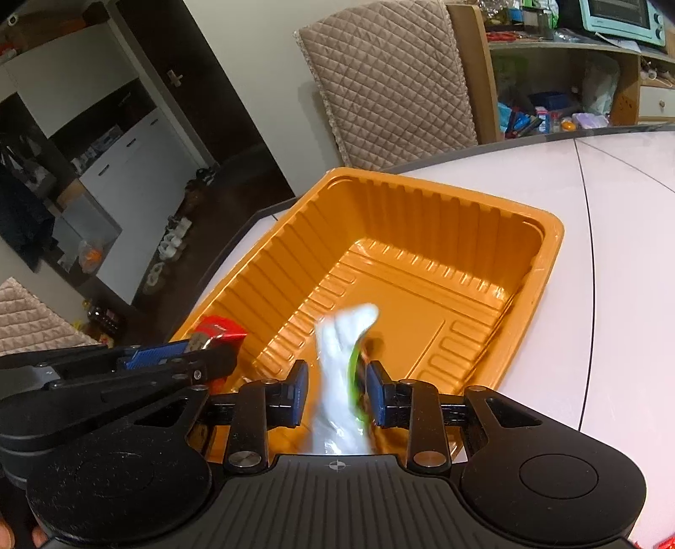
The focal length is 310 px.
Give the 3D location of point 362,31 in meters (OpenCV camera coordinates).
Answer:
(0.069, -0.701, 0.637)

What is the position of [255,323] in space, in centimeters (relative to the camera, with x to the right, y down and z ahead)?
(-7.0, 2.7, 26.5)

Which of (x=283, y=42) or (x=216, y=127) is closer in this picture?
(x=283, y=42)

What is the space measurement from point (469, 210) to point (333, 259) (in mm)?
138

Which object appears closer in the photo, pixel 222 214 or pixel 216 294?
pixel 216 294

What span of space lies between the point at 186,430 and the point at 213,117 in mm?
2956

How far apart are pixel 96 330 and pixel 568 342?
7.553ft

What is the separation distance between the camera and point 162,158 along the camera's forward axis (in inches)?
83.66

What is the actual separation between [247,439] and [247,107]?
1228 millimetres

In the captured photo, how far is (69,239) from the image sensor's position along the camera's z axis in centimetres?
148.4

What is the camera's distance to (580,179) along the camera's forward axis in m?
0.260

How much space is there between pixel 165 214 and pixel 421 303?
241.9 cm

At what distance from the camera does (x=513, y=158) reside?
0.316m

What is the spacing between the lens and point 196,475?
48mm

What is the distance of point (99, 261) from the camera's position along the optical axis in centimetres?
155.5

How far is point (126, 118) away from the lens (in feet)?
6.022

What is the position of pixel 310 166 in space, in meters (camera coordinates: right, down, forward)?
(-0.110, -0.520, 1.239)

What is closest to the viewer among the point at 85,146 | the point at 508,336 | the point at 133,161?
the point at 508,336

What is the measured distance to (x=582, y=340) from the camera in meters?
0.177

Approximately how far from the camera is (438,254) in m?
0.256

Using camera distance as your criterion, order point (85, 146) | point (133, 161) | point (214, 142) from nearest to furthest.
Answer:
point (85, 146) < point (133, 161) < point (214, 142)

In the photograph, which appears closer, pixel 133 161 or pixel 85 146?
pixel 85 146

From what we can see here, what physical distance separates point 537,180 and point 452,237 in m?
0.160
